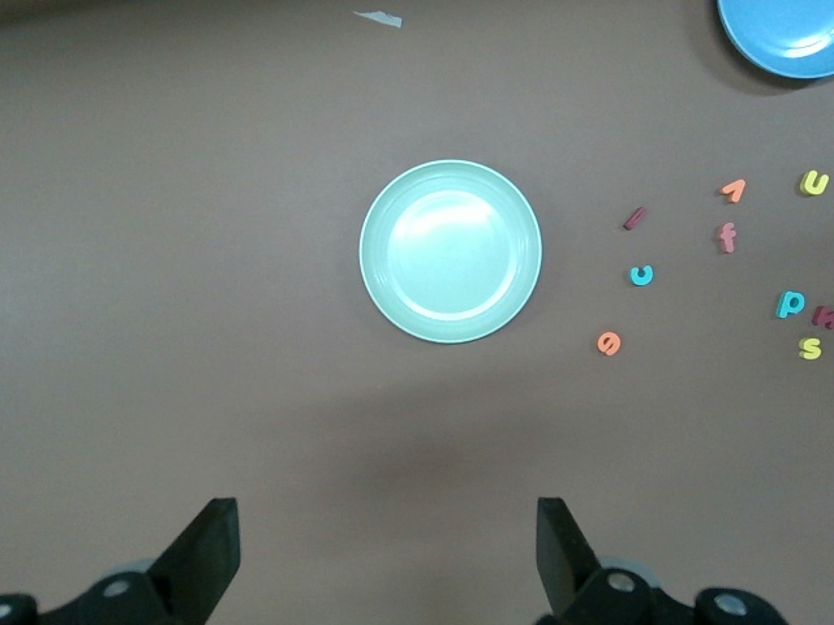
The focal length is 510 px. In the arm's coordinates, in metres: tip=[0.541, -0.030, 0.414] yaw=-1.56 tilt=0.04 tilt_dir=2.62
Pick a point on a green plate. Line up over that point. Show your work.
Green plate: at (450, 241)
Where the gripper would land: (419, 330)
Offset right in the image: about 0.036 m
Offset up in the image: about 0.098 m
Image right, in the arm's axes = (cos(yaw), sin(yaw)) = (cos(-1.56), sin(-1.56)) = (0.011, -1.000)
Image up, in the arm's axes = (-sin(yaw), cos(yaw)) = (1.000, 0.011)
Move = offset right * image right + offset up * image up = 0.036 * (0.011, -1.000) + 0.098 * (1.000, 0.011) = (0.098, -0.035) m
Goal = tip + move = (0.541, -0.030) + (0.098, -0.035) = (0.639, -0.065) m
Length of the move = sqrt(0.098^2 + (-0.035)^2) = 0.104 m
Lined up already (within 0.02 m)? 0.104 >= 0.02, so no
